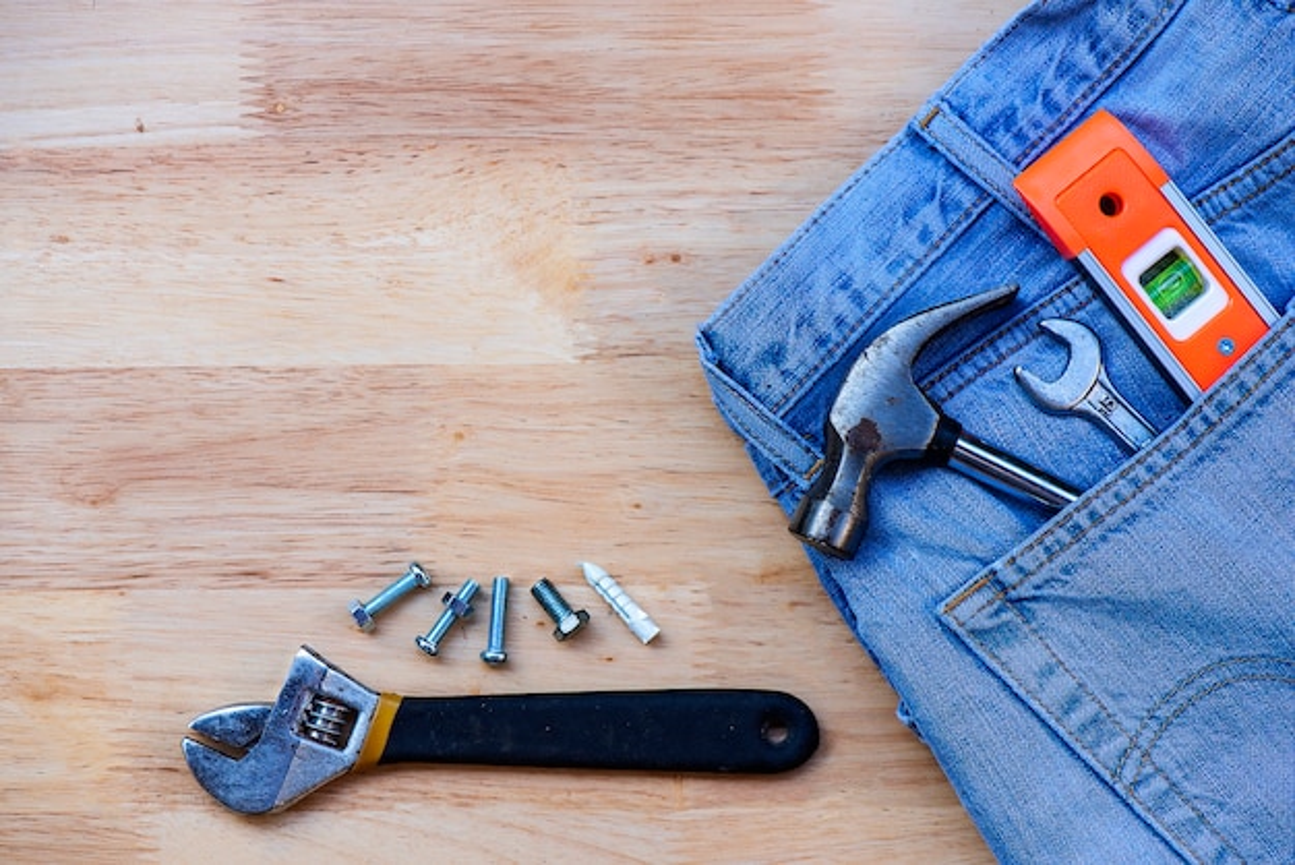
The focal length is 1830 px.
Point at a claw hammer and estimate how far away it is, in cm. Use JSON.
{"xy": [902, 433], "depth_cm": 59.2}
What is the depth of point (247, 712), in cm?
63.1
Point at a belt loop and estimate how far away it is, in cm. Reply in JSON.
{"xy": [971, 156], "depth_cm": 60.7}
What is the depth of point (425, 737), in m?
0.627
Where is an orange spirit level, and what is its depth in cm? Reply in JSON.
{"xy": [1147, 251], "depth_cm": 59.0}
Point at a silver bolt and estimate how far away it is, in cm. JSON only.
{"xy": [497, 621], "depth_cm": 63.3}
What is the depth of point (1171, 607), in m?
0.587
